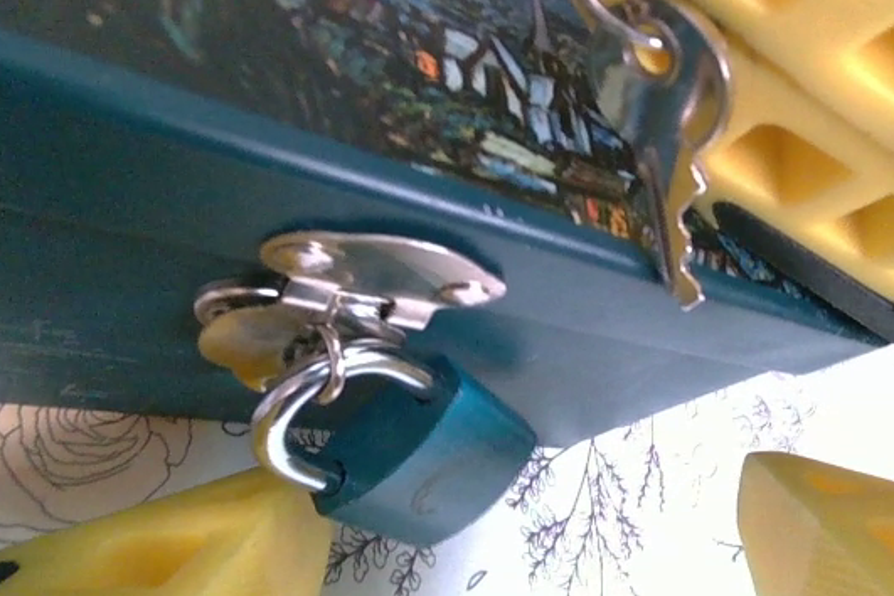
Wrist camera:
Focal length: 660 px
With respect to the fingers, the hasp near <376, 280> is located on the left.
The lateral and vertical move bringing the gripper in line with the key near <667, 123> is 1.1 centimeters to the right and 5.6 centimeters up.
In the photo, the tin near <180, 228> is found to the left of the gripper.
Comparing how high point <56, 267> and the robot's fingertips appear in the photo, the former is higher.
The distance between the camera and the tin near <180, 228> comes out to 5.2 centimeters.
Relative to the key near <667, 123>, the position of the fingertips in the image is lower.
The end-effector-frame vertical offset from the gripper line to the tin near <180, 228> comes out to 5.0 centimeters up.
